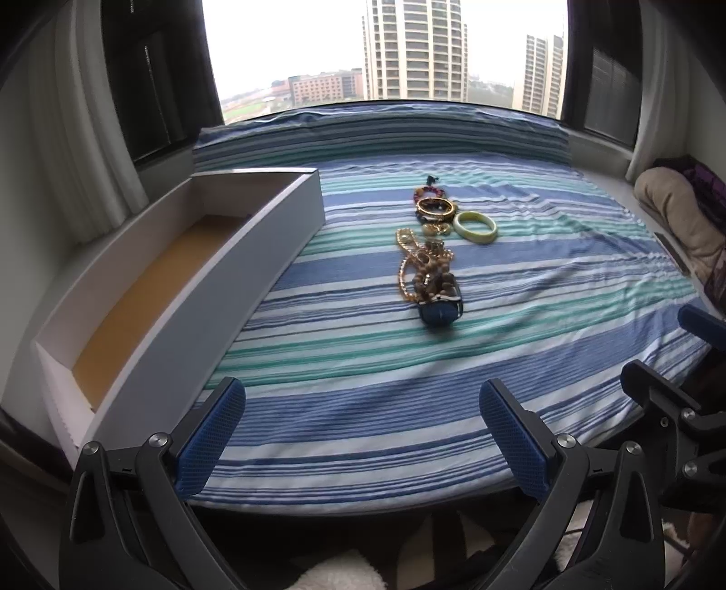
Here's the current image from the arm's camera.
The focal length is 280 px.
Not the pixel distance, the real one: how far is the surface at (x=526, y=130) from the surface at (x=311, y=444)?
approx 952 millimetres

What depth would a depth sensor at the camera report for the surface at (x=252, y=74)?
Depth: 607 millimetres.

how far the surface at (x=270, y=160) from the surface at (x=130, y=193)
I'd say 473 millimetres.

Estimate depth: the surface at (x=311, y=444).
It's roughly 229 millimetres from the lens.

how far the surface at (x=391, y=140) from the surface at (x=452, y=240)
Just about 423 millimetres.

